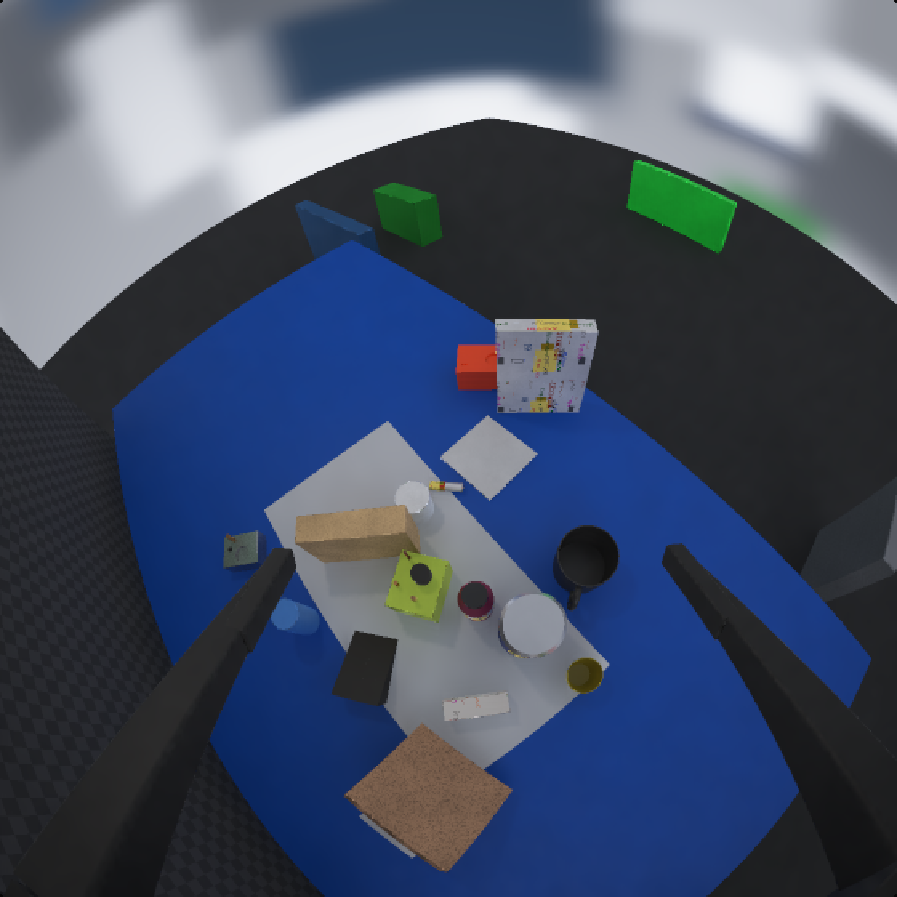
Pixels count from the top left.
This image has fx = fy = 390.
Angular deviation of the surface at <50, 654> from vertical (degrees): 0 degrees
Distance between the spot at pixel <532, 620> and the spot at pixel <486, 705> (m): 0.137 m
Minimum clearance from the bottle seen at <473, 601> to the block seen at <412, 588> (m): 0.023 m
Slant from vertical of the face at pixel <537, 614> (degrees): 90 degrees
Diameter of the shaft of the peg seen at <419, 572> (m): 0.024 m
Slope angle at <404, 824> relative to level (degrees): 36 degrees
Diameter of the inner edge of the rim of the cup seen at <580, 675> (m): 0.044 m
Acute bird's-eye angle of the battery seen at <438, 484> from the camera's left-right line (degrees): 7 degrees
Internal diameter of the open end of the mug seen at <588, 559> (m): 0.077 m
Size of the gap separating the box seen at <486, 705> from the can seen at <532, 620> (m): 0.046 m
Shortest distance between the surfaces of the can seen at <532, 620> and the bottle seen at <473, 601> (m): 0.015 m
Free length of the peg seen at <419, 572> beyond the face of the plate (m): 0.020 m
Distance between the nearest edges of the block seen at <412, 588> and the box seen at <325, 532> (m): 0.008 m
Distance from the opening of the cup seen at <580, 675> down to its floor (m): 0.037 m
